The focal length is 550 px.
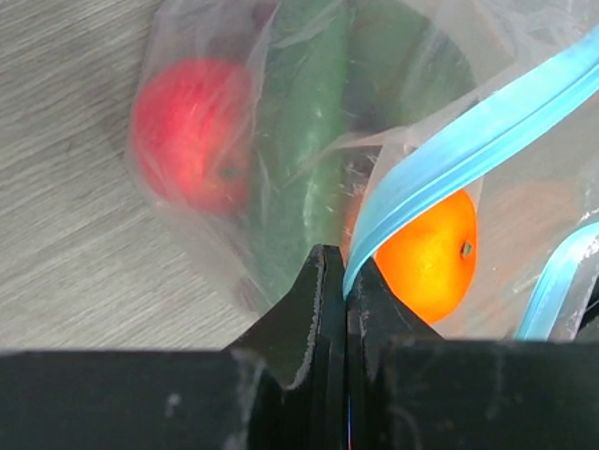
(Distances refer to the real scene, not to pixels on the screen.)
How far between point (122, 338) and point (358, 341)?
275 mm

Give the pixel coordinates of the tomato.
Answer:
(190,135)

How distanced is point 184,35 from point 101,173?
0.088 meters

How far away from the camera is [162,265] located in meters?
0.329

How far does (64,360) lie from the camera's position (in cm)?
3.6

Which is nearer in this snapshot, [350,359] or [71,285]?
[350,359]

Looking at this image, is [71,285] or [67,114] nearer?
[67,114]

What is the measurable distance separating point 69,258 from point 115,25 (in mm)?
128

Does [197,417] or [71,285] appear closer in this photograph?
[197,417]

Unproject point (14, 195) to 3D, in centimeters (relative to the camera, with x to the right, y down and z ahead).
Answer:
(-14.8, -1.6, 29.8)

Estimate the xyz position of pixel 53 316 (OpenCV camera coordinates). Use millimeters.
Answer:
(-135, 50, 318)

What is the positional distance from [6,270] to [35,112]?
0.085 metres

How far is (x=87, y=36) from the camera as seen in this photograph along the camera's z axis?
28.8 centimetres

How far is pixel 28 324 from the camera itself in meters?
0.315

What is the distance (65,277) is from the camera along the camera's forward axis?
315mm

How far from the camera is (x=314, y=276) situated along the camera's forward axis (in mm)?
123

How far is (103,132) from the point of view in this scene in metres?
0.302

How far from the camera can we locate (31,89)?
11.31 inches
